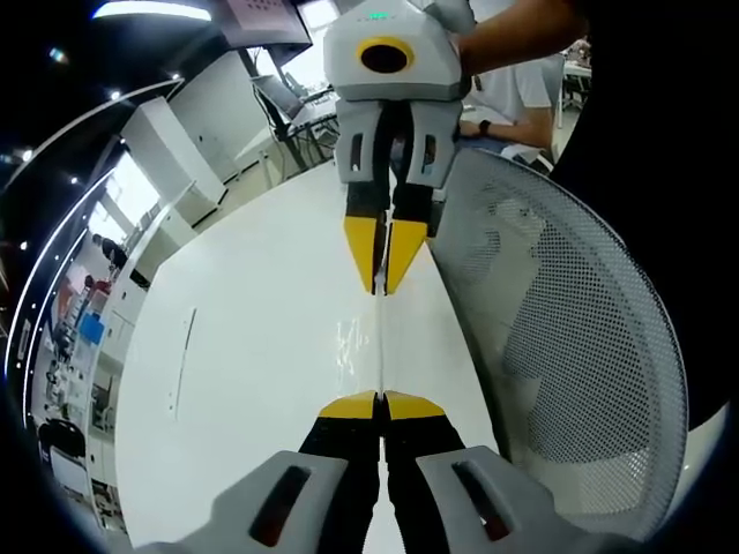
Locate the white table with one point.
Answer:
(254, 346)

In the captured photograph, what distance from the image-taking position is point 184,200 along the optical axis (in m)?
2.76

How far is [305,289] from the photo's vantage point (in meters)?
0.41

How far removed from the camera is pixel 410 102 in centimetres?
12.4

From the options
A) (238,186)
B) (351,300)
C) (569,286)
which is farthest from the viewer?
(238,186)

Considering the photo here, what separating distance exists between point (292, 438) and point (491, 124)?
99.7 centimetres

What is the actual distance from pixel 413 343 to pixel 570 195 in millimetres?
237

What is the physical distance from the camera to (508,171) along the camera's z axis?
0.21 metres

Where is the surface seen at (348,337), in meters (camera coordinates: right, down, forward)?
(-0.041, 0.079, 0.327)

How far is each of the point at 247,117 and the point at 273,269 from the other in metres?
4.30

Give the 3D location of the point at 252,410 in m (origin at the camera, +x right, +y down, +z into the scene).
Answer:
(-0.191, 0.198, 0.299)

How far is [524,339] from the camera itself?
0.22m

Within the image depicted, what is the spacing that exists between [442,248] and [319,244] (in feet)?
0.81

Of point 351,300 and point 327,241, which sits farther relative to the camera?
point 327,241

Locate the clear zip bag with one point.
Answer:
(380, 346)

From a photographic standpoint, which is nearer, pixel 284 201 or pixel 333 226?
pixel 333 226

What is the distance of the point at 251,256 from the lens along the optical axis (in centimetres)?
54.3

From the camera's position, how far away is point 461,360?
25.9cm

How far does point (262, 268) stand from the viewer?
1.618 feet
